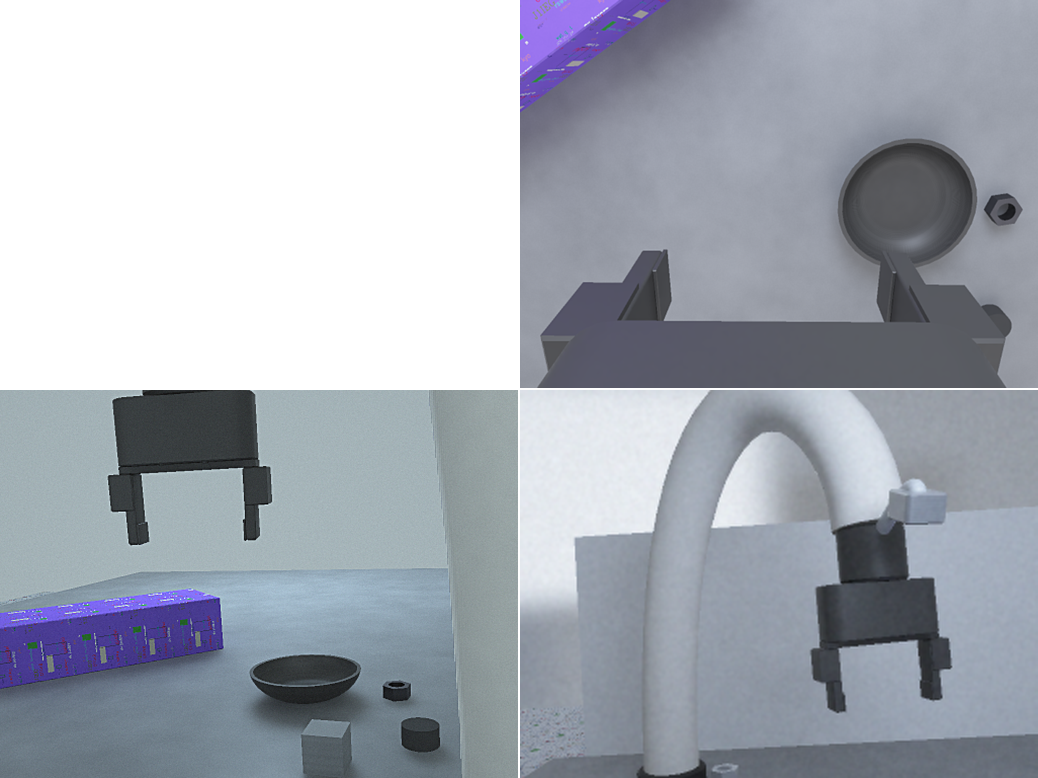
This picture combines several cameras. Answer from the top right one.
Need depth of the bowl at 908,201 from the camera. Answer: 296 mm
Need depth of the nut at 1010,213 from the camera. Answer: 298 mm
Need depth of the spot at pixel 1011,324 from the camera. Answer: 315 mm
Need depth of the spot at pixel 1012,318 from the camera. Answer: 329 mm
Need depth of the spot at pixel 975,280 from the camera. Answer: 319 mm
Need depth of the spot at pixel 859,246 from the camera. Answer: 289 mm
